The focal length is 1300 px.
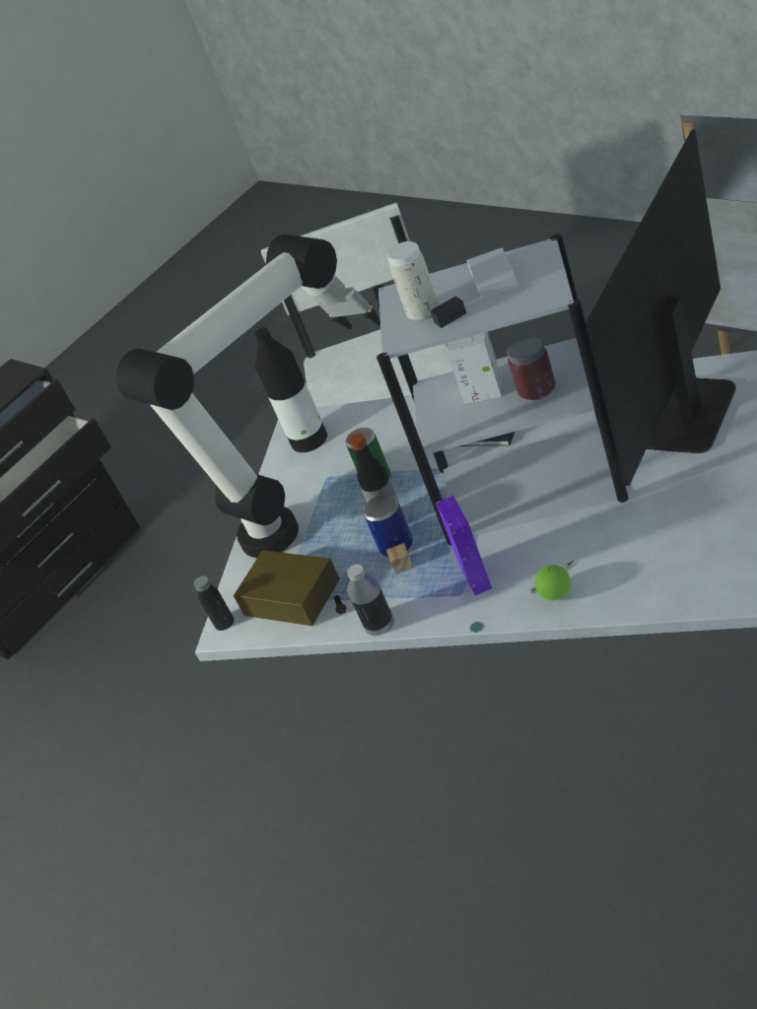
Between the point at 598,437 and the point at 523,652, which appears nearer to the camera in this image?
the point at 598,437

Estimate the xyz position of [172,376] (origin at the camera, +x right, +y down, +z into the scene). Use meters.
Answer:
(-0.377, -0.234, 2.394)

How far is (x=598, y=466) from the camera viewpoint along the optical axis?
102.82 inches

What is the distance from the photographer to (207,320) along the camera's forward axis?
248.8 centimetres

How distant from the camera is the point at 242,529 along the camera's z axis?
2769mm

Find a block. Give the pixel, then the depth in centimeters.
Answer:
[399, 559], 255.3 centimeters

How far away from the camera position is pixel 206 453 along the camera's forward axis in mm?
2540

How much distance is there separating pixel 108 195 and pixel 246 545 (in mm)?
3219

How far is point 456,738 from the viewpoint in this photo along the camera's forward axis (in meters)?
3.38

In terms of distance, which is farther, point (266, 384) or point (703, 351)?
point (703, 351)

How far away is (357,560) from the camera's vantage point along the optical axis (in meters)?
2.64

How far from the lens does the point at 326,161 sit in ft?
18.81

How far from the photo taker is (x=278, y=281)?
8.479 feet

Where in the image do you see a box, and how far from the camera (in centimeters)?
[492,273], 233.5 centimeters

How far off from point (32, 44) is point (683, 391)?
3.52m

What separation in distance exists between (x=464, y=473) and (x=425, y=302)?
1.675ft

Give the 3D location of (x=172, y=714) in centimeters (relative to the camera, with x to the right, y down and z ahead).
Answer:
(-59.1, 60.5, 375.2)

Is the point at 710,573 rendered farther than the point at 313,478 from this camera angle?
No

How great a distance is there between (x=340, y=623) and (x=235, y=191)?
12.901 feet
